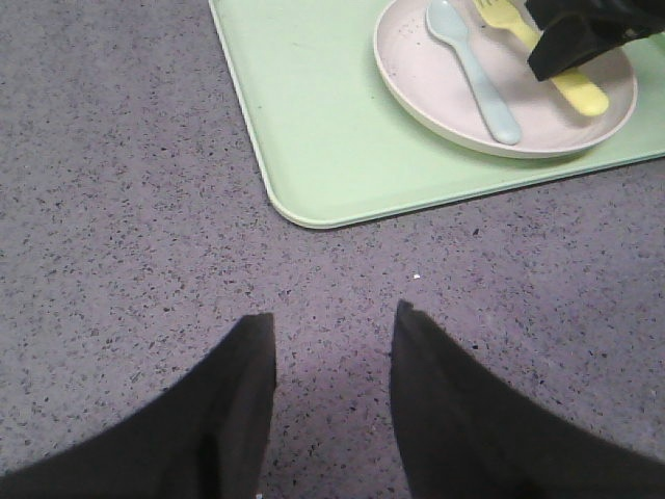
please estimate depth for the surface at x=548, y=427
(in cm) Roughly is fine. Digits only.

7

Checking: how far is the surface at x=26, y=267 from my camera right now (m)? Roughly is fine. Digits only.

0.29

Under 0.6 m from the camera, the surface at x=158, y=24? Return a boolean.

True

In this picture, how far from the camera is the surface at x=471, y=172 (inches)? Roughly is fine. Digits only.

14

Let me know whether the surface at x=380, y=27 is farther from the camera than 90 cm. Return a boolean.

False

